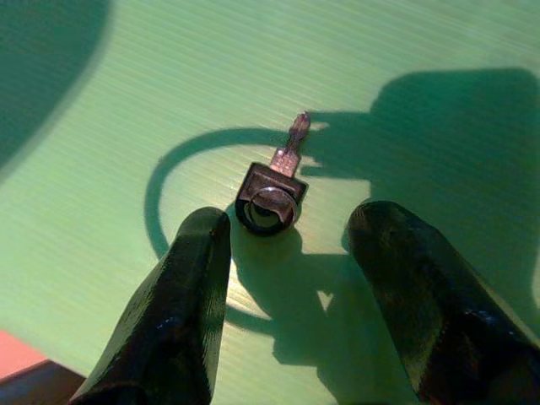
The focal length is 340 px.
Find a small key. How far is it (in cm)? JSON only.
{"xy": [271, 194], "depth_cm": 11.3}
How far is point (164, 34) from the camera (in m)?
0.126
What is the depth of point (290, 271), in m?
0.118
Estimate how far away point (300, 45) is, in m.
0.117
